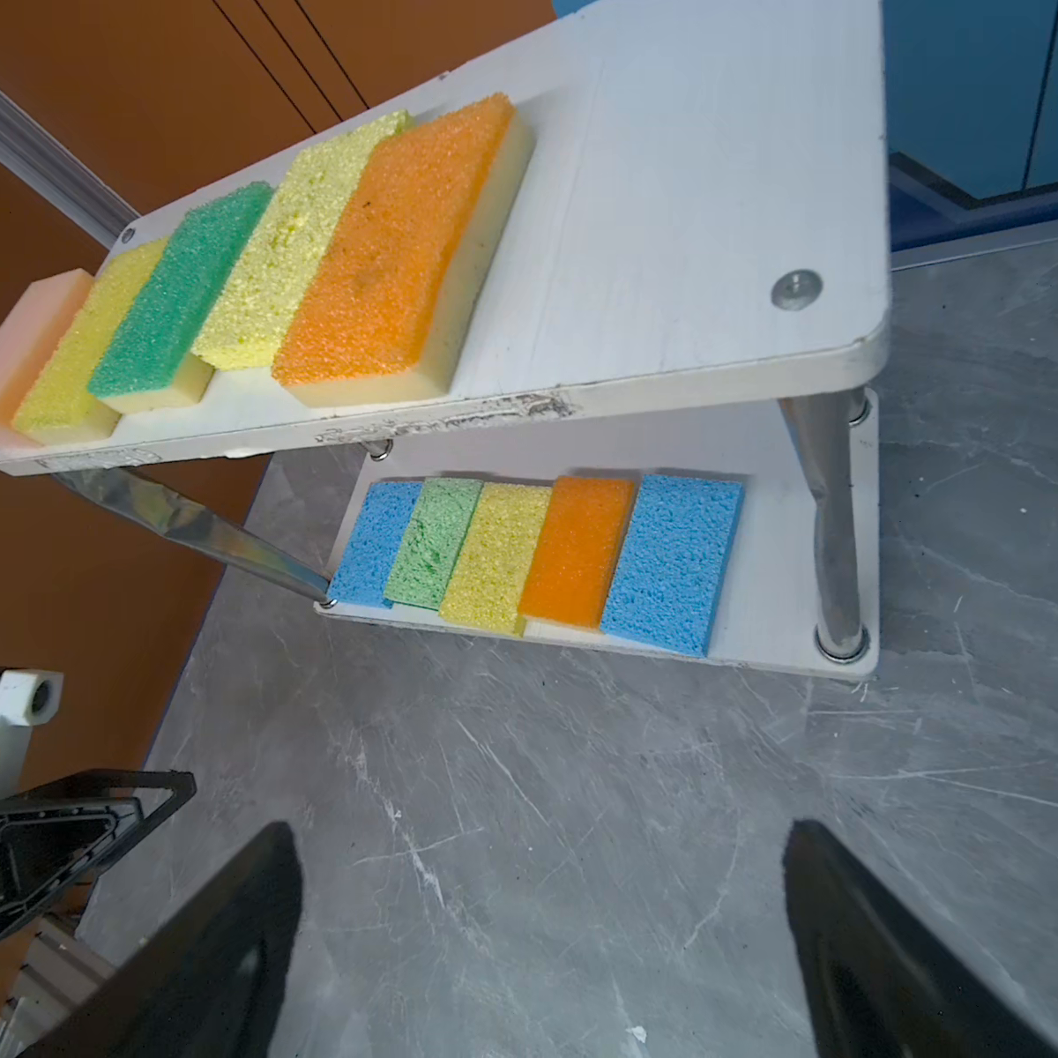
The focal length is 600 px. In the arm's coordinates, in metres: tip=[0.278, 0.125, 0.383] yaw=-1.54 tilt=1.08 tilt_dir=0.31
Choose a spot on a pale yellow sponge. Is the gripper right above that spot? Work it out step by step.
Pale yellow sponge: pixel (480, 604)
Going straight down, the gripper lands at: (798, 882)
Offset right in the image ≈ -0.196 m
Offset up in the image ≈ 0.185 m
Image right, in the arm's axes = (cos(yaw), sin(yaw)) = (cos(-1.54), sin(-1.54)) = (0.031, -1.000)
Image up, in the arm's axes = (-sin(yaw), cos(yaw)) = (1.000, 0.031)
Move = offset right × image right + offset up × image up = -0.196 × (0.031, -1.000) + 0.185 × (1.000, 0.031) = (0.179, 0.202) m
Target = tip + move = (0.278, 0.125) + (0.179, 0.202) = (0.457, 0.327) m
Distance to move = √(0.179² + 0.202²) = 0.270 m
Lined up (within 0.02 m)? 0.270 ≥ 0.02, so no
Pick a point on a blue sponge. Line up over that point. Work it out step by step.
Blue sponge: pixel (668, 578)
Going straight down, the gripper lands at: (798, 882)
Offset right in the image ≈ -0.041 m
Offset up in the image ≈ 0.173 m
Image right, in the arm's axes = (cos(yaw), sin(yaw)) = (cos(-1.54), sin(-1.54)) = (0.031, -1.000)
Image up, in the arm's axes = (-sin(yaw), cos(yaw)) = (1.000, 0.031)
Move = offset right × image right + offset up × image up = -0.041 × (0.031, -1.000) + 0.173 × (1.000, 0.031) = (0.172, 0.046) m
Target = tip + move = (0.278, 0.125) + (0.172, 0.046) = (0.450, 0.171) m
Distance to move = √(0.172² + 0.046²) = 0.178 m
Lined up before the move (within 0.02 m)? 0.178 ≥ 0.02, so no
